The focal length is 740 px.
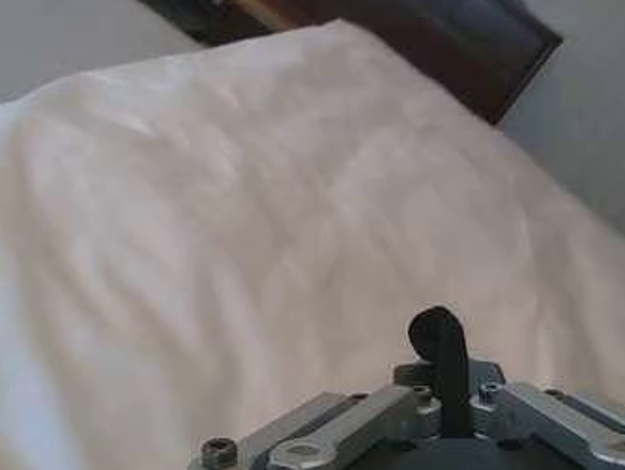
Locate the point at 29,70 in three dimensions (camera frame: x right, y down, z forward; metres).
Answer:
(-0.322, -0.190, 0.883)

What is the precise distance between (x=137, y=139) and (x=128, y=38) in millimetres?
737

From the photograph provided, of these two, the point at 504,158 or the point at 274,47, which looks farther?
the point at 504,158

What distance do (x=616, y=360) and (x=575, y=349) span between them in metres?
0.10

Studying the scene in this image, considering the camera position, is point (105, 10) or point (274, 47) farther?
point (105, 10)

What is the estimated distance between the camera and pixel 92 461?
0.27 m

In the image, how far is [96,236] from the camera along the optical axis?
0.36m

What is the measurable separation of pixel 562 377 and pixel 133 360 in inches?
14.14

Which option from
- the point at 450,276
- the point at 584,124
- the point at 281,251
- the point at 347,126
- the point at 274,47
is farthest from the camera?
the point at 584,124

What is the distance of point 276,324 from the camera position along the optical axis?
0.39m

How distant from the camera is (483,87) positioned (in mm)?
2756

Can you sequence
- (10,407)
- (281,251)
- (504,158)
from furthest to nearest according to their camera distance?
1. (504,158)
2. (281,251)
3. (10,407)

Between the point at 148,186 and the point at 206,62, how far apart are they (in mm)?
375

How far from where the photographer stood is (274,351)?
37.1 cm

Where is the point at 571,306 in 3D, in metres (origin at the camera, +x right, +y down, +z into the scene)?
(0.269, 0.074, 0.746)

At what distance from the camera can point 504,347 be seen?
1.785 ft

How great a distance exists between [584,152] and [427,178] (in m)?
2.65

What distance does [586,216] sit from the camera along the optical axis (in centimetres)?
122.3

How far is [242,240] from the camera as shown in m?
0.43

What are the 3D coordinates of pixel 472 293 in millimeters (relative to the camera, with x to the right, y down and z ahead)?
(132, 48, 599)

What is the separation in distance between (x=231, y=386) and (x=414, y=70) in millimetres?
1107

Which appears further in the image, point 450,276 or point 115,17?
point 115,17

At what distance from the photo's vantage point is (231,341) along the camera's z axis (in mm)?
358
